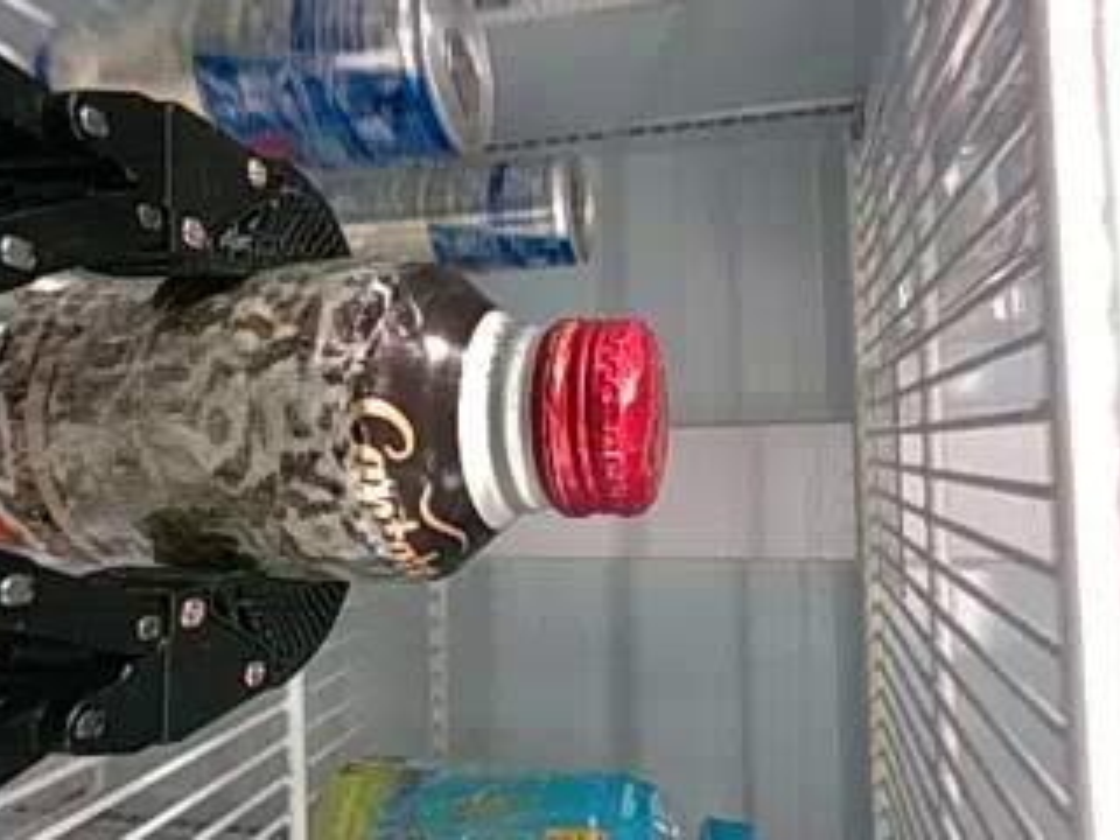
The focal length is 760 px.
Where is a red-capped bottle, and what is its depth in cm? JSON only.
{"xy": [306, 425], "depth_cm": 12.3}
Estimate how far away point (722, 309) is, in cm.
49.5
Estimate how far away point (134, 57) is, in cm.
21.5
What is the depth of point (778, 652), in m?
0.486
